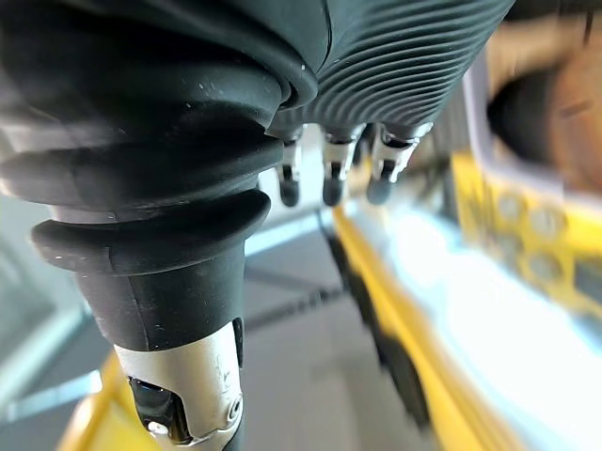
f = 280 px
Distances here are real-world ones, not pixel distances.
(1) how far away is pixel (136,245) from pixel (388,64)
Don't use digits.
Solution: nine centimetres
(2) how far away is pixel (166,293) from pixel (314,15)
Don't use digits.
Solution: seven centimetres
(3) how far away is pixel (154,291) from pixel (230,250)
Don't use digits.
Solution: two centimetres
